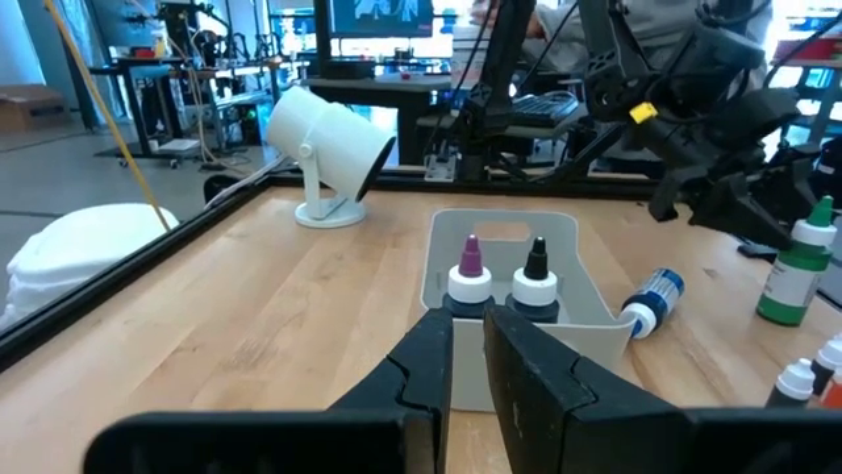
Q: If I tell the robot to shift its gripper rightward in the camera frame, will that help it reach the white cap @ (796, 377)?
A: yes
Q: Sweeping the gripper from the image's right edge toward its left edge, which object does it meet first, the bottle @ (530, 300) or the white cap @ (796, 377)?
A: the white cap
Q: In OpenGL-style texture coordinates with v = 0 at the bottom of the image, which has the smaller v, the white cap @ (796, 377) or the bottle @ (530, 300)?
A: the white cap
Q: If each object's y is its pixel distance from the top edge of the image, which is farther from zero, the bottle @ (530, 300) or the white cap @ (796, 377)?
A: the white cap
